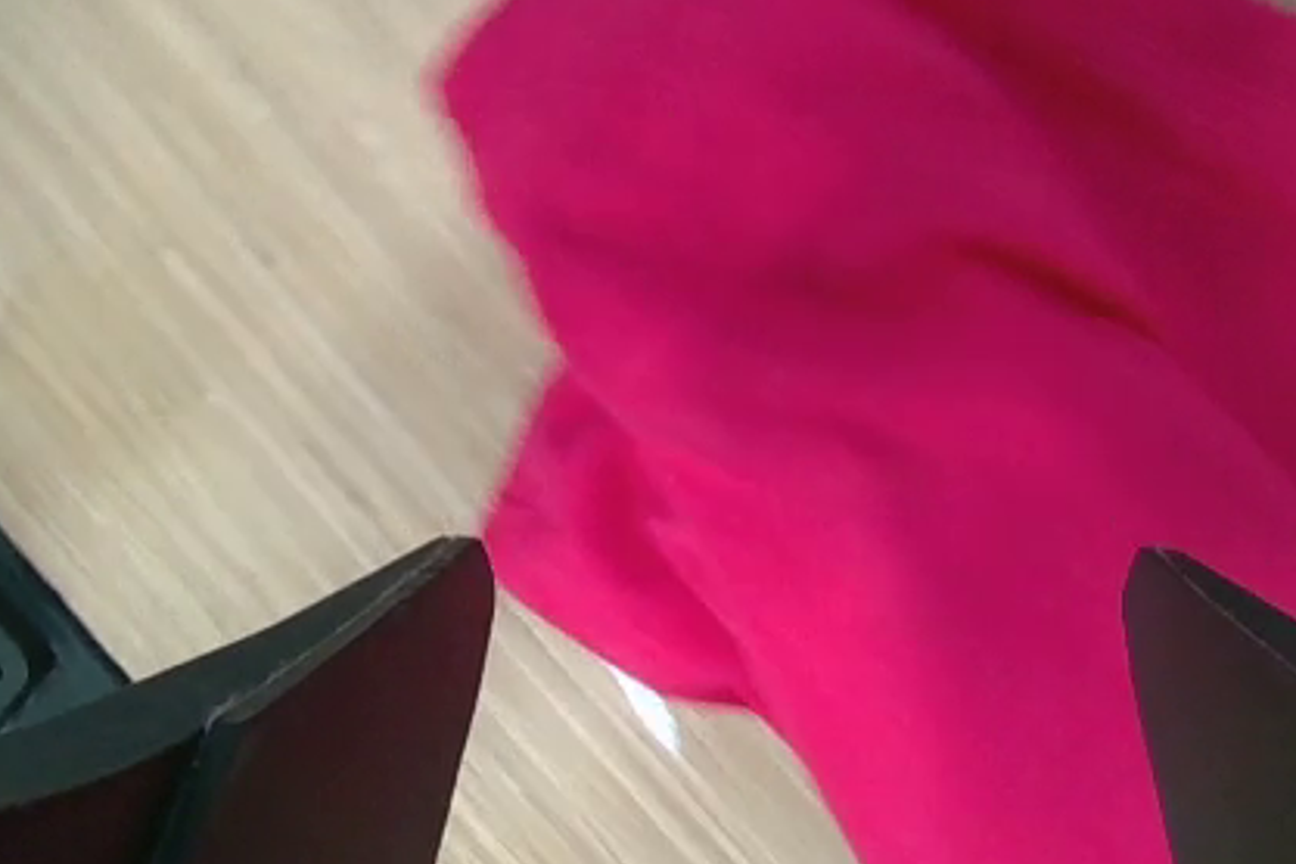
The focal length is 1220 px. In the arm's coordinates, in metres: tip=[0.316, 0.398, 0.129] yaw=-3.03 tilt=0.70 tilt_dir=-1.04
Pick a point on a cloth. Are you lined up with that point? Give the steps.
Cloth: pixel (980, 259)
Going straight down, the gripper lands at: (915, 447)
Offset right in the picture: about 0.008 m
Offset up in the picture: about 0.030 m
Picture right, in the arm's axes = (cos(yaw), sin(yaw)) = (cos(-3.03), sin(-3.03)) = (-0.994, -0.111)
Picture up, in the arm's axes = (-sin(yaw), cos(yaw)) = (0.111, -0.994)
Move = offset right * picture right + offset up * picture up = 0.008 * (-0.994, -0.111) + 0.030 * (0.111, -0.994) = (-0.005, -0.031) m
New position = tip + move = (0.316, 0.398) + (-0.005, -0.031) = (0.311, 0.367) m
Distance to move = sqrt((-0.005)^2 + (-0.031)^2) = 0.031 m
Lined up (within 0.02 m)? 0.031 >= 0.02, so no
